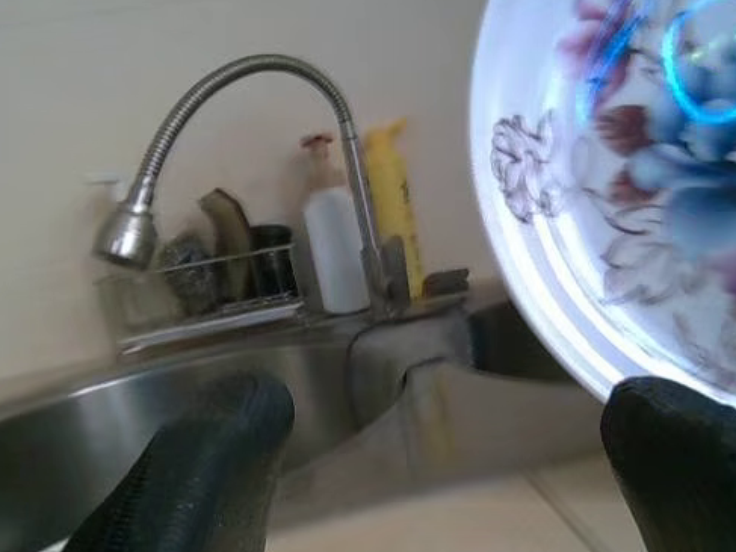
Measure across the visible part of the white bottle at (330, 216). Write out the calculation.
Actual span ≈ 19.5 cm
Edge pixels: (314, 136), (349, 311)
Span in the image = √((349 − 314)² + (311 − 136)²) = 178 px
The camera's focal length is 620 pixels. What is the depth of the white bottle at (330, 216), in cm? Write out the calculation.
Distance from the camera = focal length × actual span ÷ span in the image = 620 × 19.5 ÷ 178 = 67.9 cm
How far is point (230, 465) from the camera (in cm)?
7.4
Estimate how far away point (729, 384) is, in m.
0.185
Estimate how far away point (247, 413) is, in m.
0.085
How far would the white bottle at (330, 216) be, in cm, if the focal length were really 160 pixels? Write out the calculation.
Distance from the camera = focal length × actual span ÷ span in the image = 160 × 19.5 ÷ 178 = 17.5 cm
